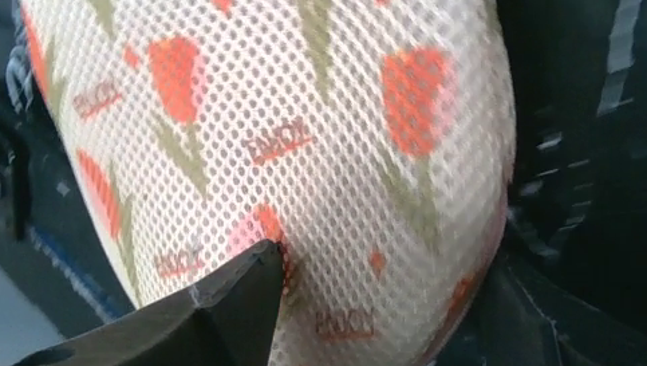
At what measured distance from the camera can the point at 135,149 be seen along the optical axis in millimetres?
175

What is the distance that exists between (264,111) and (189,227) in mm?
46

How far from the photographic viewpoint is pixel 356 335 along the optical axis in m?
0.138

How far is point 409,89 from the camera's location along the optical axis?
0.379 feet

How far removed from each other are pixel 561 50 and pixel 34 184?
0.325 meters

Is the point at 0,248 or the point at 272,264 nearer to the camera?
the point at 272,264

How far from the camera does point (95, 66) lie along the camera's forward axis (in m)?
0.175

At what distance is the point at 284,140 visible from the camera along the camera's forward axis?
0.140 meters

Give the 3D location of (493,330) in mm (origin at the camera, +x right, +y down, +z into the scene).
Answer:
(37, 32, 121)

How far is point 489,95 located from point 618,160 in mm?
38

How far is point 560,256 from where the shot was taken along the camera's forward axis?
0.139 meters

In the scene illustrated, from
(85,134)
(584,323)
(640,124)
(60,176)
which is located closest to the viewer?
(584,323)

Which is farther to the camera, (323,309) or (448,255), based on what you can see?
(323,309)

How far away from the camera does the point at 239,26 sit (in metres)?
0.140

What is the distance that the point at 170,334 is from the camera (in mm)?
88

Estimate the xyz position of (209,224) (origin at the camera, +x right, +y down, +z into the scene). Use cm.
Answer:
(-3.0, 1.1, 16.4)

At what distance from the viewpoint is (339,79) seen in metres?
0.126

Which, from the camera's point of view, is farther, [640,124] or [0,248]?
[0,248]

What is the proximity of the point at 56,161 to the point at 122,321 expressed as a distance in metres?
0.263

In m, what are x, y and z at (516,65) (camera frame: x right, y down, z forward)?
(0.047, -0.029, 0.135)

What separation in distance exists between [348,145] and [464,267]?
36 mm

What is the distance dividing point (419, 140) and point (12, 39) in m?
0.287

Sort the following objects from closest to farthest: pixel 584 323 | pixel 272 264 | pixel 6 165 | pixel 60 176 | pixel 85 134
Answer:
pixel 584 323 → pixel 272 264 → pixel 85 134 → pixel 60 176 → pixel 6 165
